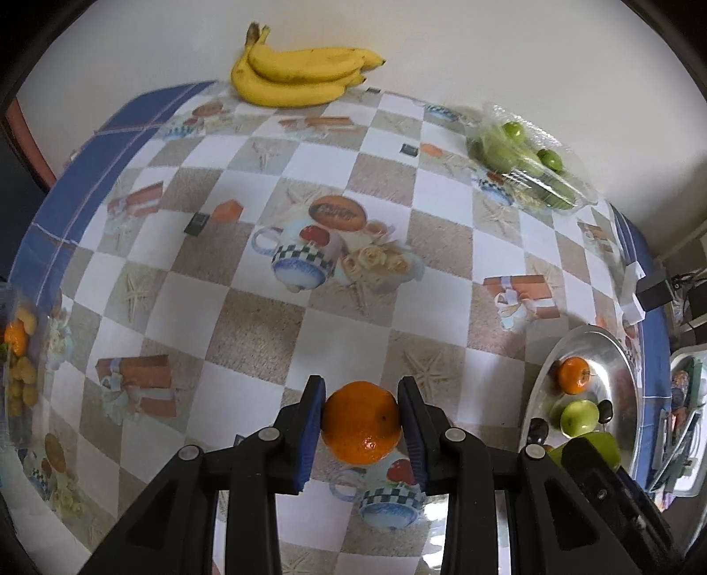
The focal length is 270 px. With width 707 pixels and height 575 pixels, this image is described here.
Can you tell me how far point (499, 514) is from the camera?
6.11 inches

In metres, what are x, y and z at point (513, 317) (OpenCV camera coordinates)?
(0.146, 0.006, 0.226)

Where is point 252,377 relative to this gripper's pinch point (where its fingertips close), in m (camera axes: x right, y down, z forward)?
(-0.076, 0.014, 0.053)

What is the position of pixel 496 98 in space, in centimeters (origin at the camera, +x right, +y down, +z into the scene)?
(21.9, -33.7, 29.2)

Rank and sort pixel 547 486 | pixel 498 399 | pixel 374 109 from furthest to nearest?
pixel 374 109
pixel 498 399
pixel 547 486

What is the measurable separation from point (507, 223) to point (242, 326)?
0.288 metres

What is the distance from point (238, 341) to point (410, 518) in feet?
0.626

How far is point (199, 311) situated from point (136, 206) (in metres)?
0.171

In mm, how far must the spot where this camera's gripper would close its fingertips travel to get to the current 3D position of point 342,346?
71

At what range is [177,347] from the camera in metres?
0.181

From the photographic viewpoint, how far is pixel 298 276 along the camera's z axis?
21.2 cm

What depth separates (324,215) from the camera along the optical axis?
23.2 centimetres

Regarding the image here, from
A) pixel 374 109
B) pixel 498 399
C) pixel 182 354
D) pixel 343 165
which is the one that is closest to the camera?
pixel 182 354

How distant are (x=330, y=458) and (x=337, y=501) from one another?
0.115ft

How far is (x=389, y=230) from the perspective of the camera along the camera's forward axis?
23.7 cm

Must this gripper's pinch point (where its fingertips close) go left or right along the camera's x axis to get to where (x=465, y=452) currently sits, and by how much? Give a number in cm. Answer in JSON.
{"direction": "right", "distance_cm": 3.3}

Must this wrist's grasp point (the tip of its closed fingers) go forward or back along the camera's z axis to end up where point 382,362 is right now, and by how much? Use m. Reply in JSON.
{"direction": "forward", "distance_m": 0.069}

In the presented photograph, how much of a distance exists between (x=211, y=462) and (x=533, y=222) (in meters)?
0.369

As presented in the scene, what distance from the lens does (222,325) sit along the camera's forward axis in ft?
0.630

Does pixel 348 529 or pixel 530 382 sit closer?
pixel 348 529

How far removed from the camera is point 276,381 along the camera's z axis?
185 mm

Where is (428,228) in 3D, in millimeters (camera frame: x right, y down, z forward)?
(67, -78, 243)

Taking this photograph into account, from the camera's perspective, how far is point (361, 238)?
0.230 m

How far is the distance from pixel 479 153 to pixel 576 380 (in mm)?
307

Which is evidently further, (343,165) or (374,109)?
(374,109)

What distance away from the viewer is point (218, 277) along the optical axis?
0.667 ft
